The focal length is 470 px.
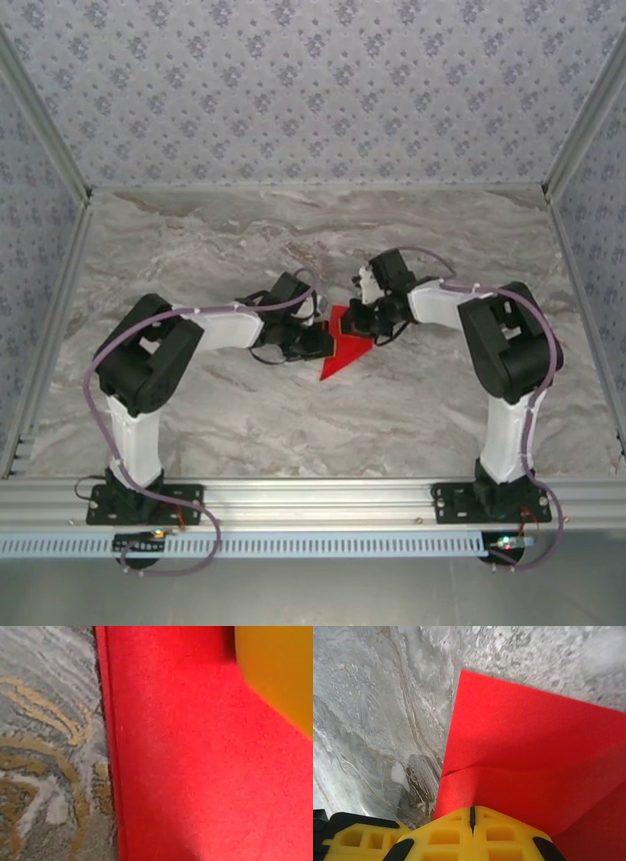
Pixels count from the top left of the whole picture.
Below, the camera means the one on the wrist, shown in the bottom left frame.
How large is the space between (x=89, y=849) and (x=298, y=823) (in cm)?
5.2

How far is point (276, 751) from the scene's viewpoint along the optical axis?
3.81 inches

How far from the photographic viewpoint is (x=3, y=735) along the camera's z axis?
0.066m

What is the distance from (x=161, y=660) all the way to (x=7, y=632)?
0.024 metres

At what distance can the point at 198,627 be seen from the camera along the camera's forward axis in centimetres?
7.8

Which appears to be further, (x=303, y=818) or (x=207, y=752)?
(x=303, y=818)

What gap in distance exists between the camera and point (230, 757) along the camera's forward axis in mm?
90

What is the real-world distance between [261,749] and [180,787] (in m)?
0.020

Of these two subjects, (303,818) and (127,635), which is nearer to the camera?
(127,635)

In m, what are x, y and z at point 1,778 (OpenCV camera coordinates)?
(-0.021, 0.005, 0.068)

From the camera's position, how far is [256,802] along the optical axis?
97mm

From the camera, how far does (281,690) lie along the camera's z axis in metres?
0.074

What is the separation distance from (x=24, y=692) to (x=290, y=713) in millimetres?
40

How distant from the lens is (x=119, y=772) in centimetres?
7.7

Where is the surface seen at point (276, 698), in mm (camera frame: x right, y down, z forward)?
(20, -7, 75)

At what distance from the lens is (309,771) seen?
4.14 inches

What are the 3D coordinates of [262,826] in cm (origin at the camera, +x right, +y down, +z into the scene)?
(2.3, 1.8, 10.0)

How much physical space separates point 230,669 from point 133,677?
2.0cm

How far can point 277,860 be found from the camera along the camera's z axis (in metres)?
0.107
